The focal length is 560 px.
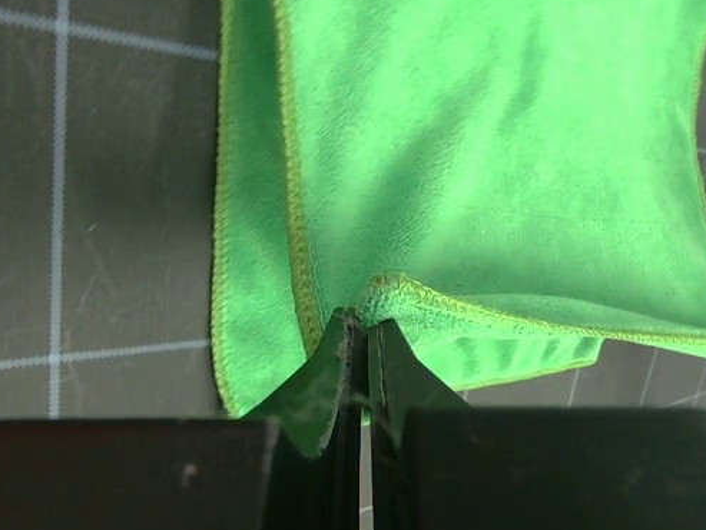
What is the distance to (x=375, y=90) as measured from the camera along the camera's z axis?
225mm

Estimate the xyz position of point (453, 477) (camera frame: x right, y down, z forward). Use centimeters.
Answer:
(0.6, 1.3, 3.5)

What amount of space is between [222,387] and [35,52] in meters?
0.14

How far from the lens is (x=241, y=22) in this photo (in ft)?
0.64

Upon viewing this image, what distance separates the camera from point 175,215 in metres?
0.20

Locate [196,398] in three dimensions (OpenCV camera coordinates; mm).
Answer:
(-63, 54, 231)

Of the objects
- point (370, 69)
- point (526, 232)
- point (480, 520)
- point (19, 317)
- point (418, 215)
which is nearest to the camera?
point (480, 520)

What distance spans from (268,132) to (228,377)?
0.10m

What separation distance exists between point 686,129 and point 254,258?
28.3cm

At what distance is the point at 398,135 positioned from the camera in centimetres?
23.6

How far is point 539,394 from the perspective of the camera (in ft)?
1.20

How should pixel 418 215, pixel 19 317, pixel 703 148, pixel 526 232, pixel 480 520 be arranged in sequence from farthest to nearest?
1. pixel 703 148
2. pixel 526 232
3. pixel 418 215
4. pixel 19 317
5. pixel 480 520

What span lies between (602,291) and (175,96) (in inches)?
9.03

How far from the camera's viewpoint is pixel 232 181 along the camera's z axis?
0.21 meters

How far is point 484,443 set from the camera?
0.03 m

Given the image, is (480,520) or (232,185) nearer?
(480,520)

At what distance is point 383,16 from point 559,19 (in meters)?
0.10

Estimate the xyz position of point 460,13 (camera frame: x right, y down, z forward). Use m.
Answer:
(0.046, -0.108, 0.238)

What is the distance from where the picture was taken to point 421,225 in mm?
245

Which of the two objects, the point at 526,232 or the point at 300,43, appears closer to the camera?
the point at 300,43

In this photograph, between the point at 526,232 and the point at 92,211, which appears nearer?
the point at 92,211

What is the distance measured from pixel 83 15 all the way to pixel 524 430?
18.8 centimetres

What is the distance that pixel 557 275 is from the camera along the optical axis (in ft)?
0.93
